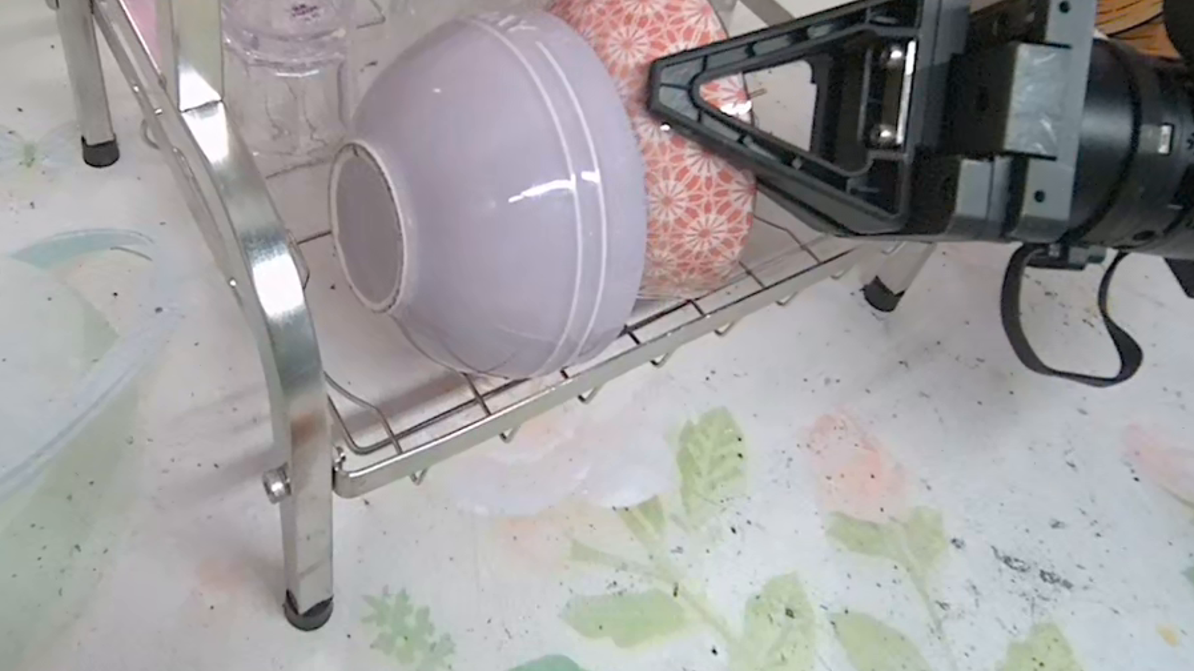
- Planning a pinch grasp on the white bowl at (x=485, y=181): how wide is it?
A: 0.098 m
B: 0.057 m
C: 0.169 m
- A
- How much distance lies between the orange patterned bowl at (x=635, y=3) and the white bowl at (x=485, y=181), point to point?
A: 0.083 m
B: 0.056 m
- A
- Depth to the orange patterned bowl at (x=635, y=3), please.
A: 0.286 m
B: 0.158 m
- A
